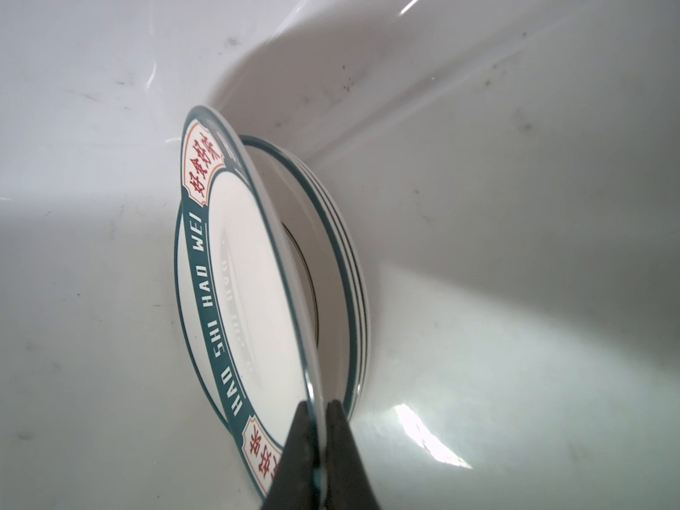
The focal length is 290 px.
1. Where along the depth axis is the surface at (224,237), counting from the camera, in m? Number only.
0.151
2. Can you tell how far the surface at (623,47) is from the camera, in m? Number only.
0.081
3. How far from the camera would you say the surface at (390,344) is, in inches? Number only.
5.4
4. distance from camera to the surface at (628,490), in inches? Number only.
3.6
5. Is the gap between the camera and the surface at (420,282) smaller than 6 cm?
No.
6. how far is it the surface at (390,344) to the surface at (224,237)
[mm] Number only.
99
